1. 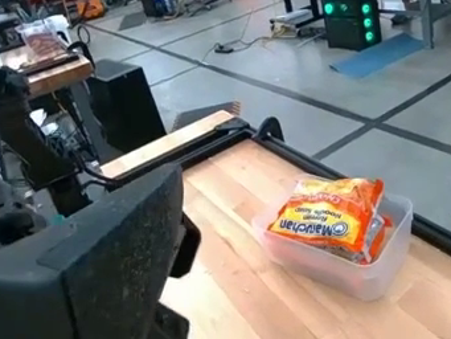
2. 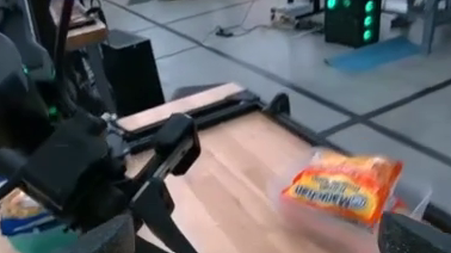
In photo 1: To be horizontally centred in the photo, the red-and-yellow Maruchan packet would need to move left.
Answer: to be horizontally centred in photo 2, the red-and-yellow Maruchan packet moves left.
